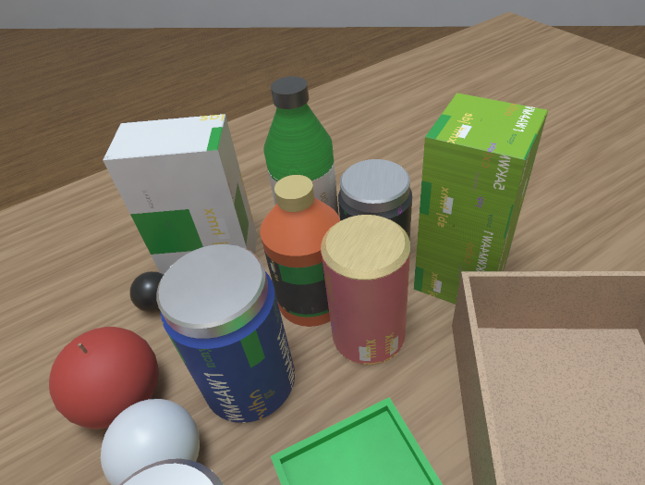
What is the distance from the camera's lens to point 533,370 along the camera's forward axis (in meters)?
0.394

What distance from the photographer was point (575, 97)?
0.689 m

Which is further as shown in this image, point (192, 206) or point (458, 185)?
point (192, 206)

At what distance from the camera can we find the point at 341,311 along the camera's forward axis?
369 mm

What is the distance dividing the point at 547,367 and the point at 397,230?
178 mm

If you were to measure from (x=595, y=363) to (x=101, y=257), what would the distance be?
504 mm

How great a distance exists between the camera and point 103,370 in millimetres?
356

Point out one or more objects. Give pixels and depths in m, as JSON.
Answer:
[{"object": "can", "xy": [367, 287], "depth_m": 0.337}, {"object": "box", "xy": [472, 189], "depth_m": 0.354}, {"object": "jar", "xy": [228, 330], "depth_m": 0.303}, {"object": "ball", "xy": [146, 291], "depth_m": 0.452}]

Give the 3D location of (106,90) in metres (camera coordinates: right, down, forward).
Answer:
(-1.160, -0.817, 2.623)

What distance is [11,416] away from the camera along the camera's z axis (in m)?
0.413

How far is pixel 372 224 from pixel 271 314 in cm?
10.3

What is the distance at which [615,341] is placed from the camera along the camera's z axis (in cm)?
40.6

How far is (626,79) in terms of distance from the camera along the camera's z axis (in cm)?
71.2

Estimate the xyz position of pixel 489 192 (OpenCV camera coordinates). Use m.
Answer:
(0.122, -0.036, 0.349)

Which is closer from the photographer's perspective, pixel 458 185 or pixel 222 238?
pixel 458 185

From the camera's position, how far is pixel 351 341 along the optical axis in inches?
15.40

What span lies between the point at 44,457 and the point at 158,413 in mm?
129

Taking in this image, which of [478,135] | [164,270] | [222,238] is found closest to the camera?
[478,135]
